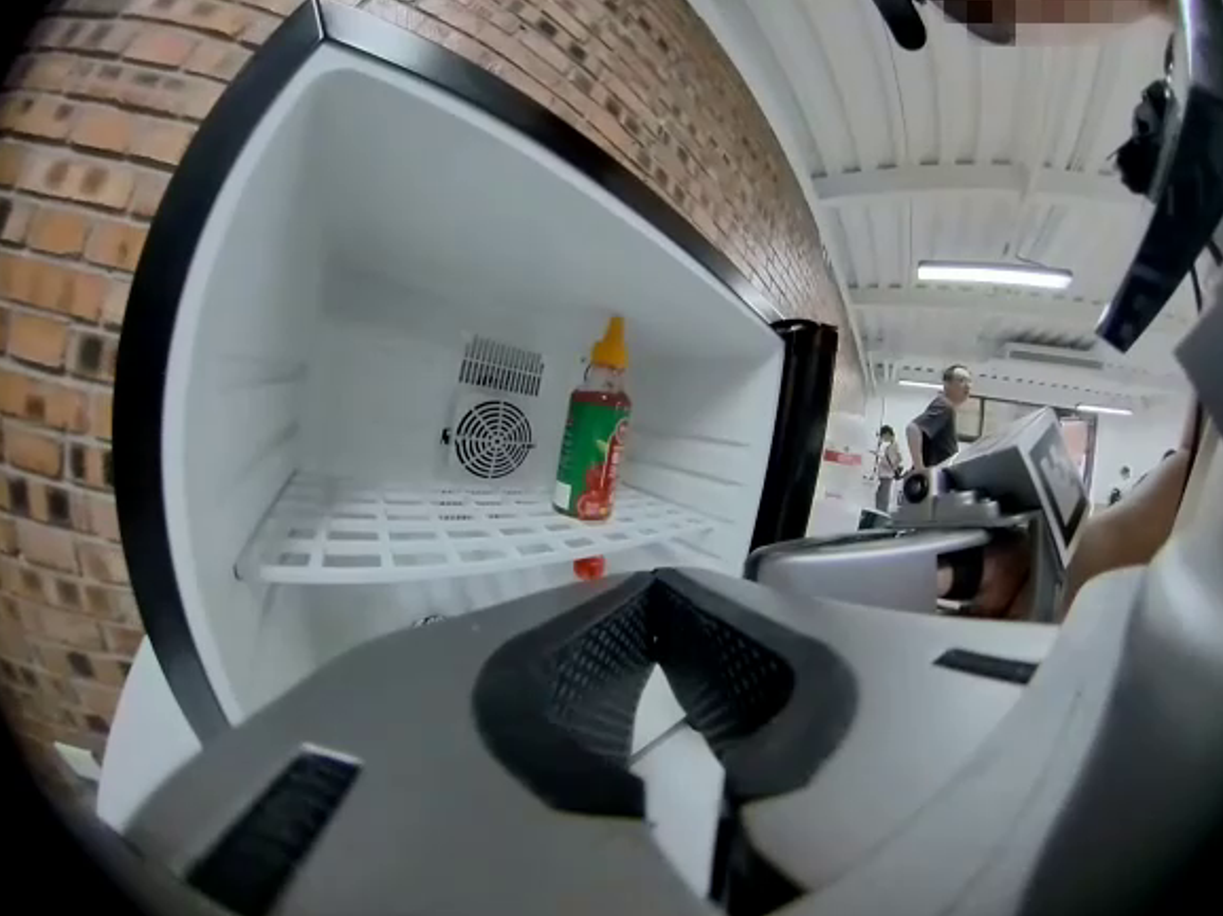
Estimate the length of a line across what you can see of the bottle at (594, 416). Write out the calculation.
Physical size ≈ 5.1 cm
Edges: (567, 412), (628, 422)
Size in the image = √((628 - 567)² + (422 - 412)²) = 62 px
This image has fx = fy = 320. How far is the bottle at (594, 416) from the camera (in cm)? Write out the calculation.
Distance = focal length × physical size / size in the image = 320 × 5.1 / 62 = 26.3 cm
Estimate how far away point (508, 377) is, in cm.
34.0
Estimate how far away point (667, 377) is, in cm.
36.5
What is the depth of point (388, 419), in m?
0.25
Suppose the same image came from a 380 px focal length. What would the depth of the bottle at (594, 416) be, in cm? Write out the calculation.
Distance = focal length × physical size / size in the image = 380 × 5.1 / 62 = 31.3 cm
